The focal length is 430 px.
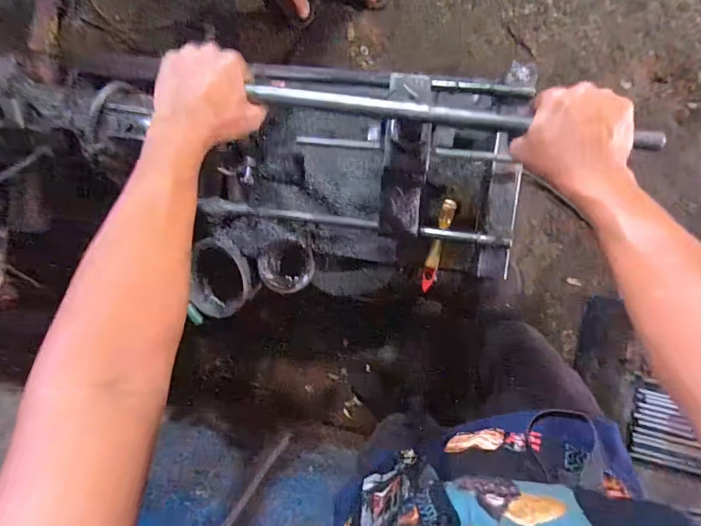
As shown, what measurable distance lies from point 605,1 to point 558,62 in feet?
0.73

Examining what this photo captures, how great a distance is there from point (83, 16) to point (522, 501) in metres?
1.79

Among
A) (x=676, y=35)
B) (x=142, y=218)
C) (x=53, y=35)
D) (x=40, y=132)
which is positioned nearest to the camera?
(x=142, y=218)

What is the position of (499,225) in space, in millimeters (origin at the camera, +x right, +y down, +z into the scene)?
(208, -52, 594)

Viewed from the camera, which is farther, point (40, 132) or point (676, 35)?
point (676, 35)

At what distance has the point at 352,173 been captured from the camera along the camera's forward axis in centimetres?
106.1

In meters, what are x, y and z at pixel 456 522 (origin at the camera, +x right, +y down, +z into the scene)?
(0.076, 0.186, 0.305)

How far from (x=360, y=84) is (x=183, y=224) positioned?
0.44 meters

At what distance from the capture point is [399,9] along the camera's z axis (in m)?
1.30

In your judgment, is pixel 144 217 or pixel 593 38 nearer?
pixel 144 217

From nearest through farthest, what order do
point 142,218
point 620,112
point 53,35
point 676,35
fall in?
point 142,218, point 620,112, point 676,35, point 53,35

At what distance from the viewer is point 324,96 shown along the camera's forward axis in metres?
0.43

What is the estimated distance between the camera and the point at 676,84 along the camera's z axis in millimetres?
1207

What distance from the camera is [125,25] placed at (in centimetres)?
138.4

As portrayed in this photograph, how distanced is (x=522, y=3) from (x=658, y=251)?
48.71 inches

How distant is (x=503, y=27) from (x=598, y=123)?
42.64 inches

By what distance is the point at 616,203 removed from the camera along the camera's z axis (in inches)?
13.80

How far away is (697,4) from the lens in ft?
3.93

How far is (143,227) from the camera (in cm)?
31.7

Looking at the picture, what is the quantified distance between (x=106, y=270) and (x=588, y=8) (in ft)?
4.85

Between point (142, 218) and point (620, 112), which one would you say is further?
point (620, 112)

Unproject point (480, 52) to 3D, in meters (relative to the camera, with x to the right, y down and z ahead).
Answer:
(0.390, -0.630, 1.271)

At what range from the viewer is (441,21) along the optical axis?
4.268 feet
